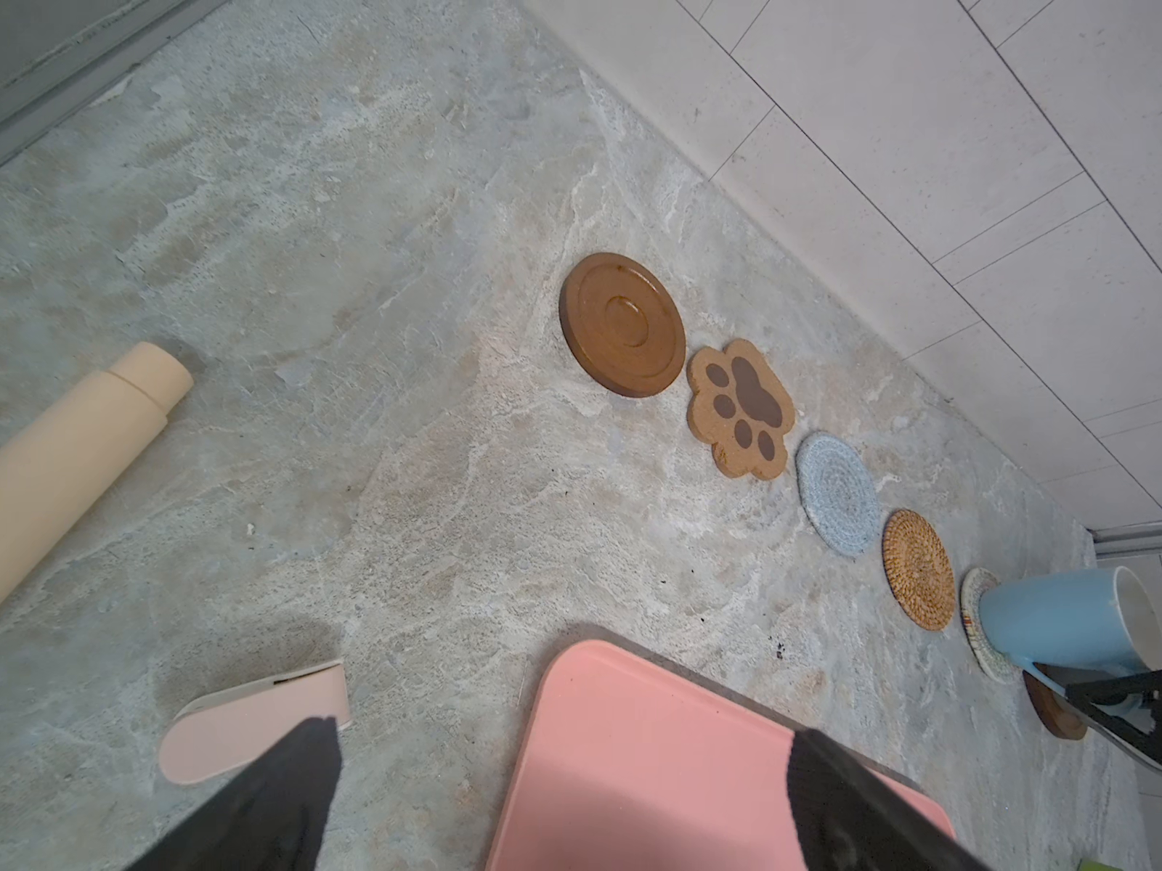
In the image, the beige roll is, relative to the brown wooden coaster at pixel column 619, row 319, on the left.
The beige roll sits, compared with the blue mug, to the left in the photo.
In image terms, the vertical direction the beige roll must move to reach the brown wooden coaster at pixel column 619, row 319 is up.
the on-screen vertical direction for getting the brown wooden coaster at pixel column 619, row 319 to the blue mug is down
Camera depth of the beige roll relative to the blue mug: closer.
the depth move for the brown wooden coaster at pixel column 619, row 319 to reach the beige roll, relative to the camera, is closer
